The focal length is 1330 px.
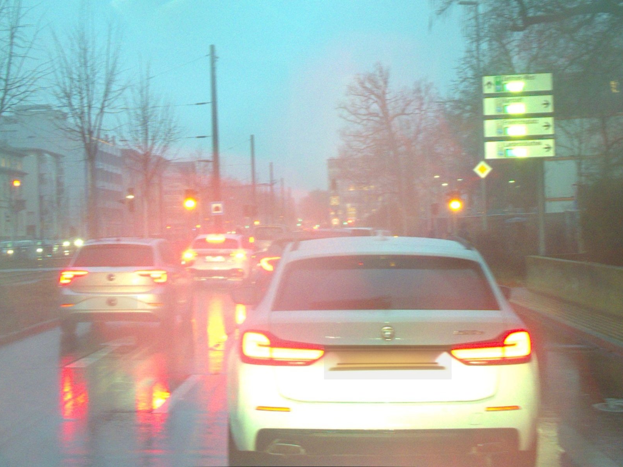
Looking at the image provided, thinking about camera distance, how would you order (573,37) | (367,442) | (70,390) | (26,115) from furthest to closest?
(573,37), (26,115), (70,390), (367,442)

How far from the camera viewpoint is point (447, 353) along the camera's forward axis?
715 cm

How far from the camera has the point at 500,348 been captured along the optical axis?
7125 mm

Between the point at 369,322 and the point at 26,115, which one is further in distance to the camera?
the point at 26,115

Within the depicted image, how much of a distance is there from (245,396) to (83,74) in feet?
88.9

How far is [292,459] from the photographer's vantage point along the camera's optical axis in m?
7.10

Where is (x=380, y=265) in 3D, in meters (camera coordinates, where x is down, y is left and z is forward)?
(0.17, -0.38, 7.29)

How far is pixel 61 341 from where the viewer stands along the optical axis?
741 inches

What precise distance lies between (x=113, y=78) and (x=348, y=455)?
2726 centimetres

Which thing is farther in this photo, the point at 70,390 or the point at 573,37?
the point at 573,37

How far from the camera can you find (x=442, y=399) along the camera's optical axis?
7.12 m

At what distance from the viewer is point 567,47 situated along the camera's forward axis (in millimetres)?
34217

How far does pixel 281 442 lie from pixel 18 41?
17.8 m

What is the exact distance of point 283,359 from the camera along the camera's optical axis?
23.6 feet

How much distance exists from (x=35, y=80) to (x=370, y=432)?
57.6 feet

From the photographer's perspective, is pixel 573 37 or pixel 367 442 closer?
pixel 367 442

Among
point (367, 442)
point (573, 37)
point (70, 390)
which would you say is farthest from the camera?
point (573, 37)

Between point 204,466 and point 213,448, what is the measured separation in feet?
0.39

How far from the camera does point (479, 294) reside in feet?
23.7

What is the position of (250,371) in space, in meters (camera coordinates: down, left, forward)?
(0.75, 0.33, 7.27)

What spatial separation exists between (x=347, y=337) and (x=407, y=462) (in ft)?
2.39

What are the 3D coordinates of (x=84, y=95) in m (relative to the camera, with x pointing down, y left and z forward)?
(-3.44, 5.72, 33.51)

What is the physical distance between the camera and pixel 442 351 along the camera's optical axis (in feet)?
23.4
